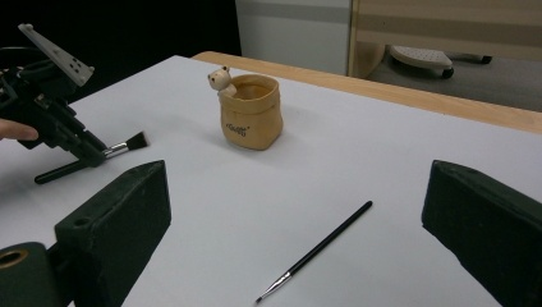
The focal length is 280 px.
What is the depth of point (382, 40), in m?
1.402
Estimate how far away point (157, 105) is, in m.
0.501
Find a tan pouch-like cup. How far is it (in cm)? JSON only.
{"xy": [251, 118], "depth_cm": 33.8}
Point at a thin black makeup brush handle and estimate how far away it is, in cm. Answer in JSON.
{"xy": [76, 165], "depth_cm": 37.2}
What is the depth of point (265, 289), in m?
0.230
